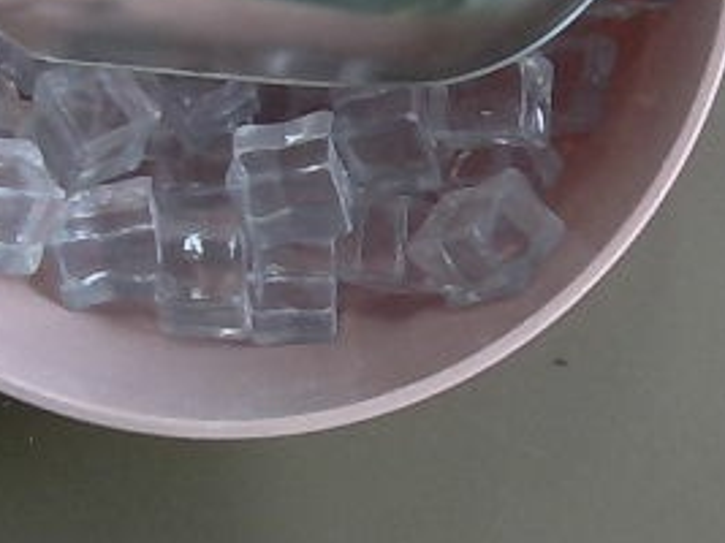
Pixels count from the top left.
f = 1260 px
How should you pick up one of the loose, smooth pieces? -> Grip it gently on opposite flat sides.
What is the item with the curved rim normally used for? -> Holding food or small items.
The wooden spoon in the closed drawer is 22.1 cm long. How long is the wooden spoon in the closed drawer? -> The wooden spoon in the closed drawer is 22.1 cm long.
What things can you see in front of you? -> I can see clear ice-like cubes in a round pink dish, a shiny object with a rounded edge above them, and a greyish surface.
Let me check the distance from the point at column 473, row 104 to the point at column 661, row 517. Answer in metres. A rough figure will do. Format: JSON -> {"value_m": 0.14}
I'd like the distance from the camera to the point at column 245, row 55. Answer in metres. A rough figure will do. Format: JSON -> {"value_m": 0.26}
